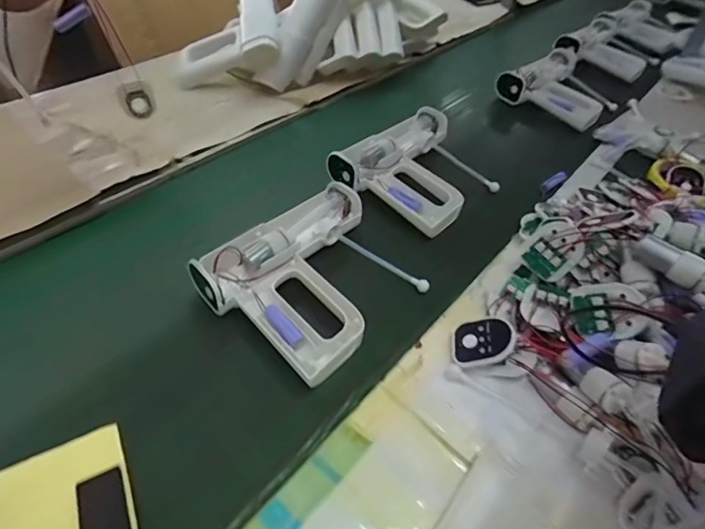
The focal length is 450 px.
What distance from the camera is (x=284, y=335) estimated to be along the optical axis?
0.427 meters

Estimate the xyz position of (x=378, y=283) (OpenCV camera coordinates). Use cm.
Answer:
(2.9, 2.2, 50.6)

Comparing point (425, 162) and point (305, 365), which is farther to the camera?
point (425, 162)

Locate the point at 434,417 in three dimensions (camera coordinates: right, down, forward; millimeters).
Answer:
(70, 129, 382)

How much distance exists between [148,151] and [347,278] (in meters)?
0.378

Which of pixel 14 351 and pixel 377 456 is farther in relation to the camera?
pixel 14 351

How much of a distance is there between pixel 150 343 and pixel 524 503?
629 millimetres

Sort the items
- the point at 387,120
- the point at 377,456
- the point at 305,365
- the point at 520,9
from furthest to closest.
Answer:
the point at 520,9, the point at 387,120, the point at 305,365, the point at 377,456

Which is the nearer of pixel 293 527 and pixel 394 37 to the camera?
pixel 293 527

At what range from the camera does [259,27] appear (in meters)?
0.827

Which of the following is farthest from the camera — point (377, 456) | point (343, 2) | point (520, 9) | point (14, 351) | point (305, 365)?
point (520, 9)

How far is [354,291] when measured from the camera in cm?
51.1

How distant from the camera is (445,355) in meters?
0.421

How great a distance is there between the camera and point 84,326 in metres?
0.704

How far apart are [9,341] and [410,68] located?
82.6cm

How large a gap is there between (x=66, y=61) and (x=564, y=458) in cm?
100.6

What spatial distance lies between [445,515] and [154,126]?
652 mm

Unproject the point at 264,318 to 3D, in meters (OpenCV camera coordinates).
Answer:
(-0.084, 0.052, 0.434)

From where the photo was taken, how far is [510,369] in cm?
41.0

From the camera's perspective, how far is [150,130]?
69.0 centimetres

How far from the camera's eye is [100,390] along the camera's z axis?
0.699 meters

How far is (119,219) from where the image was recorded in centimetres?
73.5

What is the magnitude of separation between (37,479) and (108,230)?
47.0 centimetres
